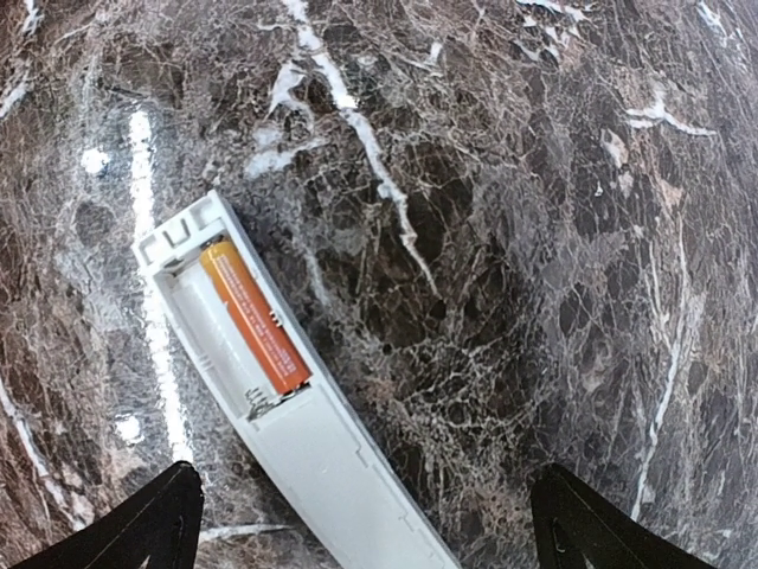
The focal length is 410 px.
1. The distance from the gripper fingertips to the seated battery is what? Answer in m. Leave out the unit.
0.054
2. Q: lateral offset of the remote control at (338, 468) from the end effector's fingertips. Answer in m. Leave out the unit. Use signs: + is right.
-0.009
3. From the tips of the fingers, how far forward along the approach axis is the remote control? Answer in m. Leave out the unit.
0.010
